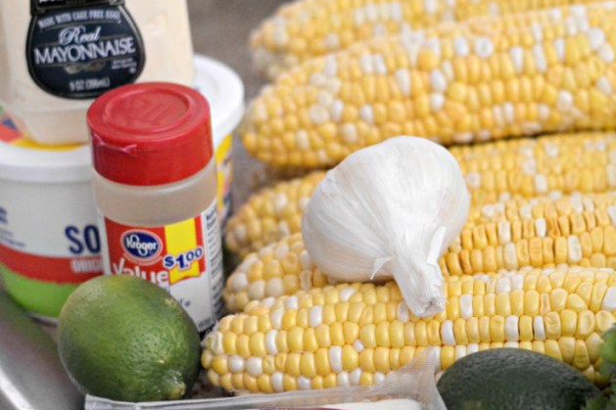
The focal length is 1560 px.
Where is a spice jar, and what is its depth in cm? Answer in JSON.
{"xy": [160, 193], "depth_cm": 61.3}
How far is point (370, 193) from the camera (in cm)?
61.4
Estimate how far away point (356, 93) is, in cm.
74.4
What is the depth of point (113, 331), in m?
0.595
